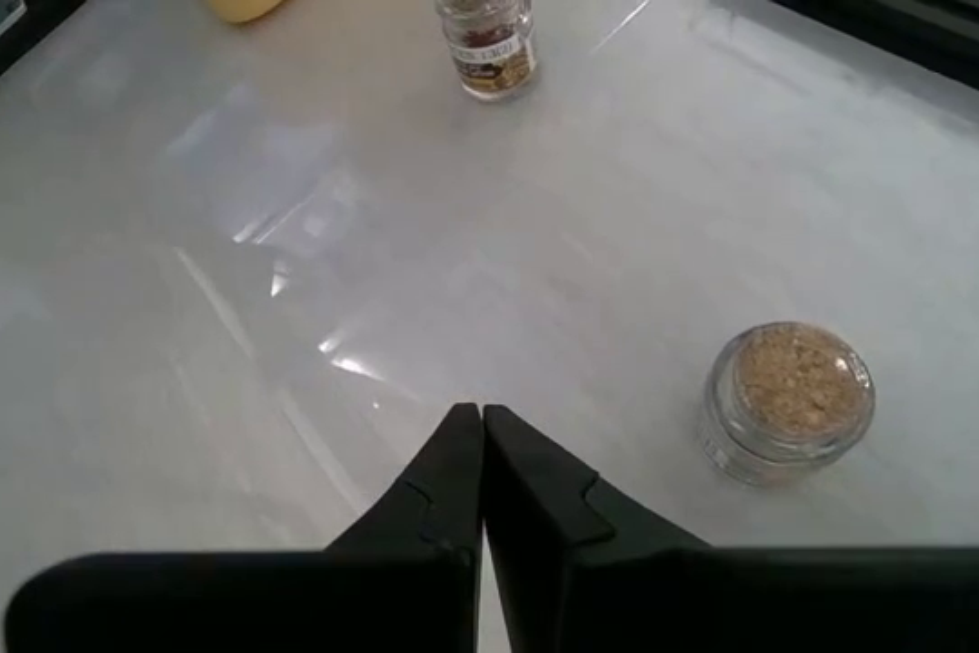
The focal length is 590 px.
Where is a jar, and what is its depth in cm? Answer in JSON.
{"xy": [787, 414], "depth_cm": 14.9}
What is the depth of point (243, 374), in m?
0.281
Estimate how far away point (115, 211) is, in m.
0.360
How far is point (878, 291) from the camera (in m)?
0.209
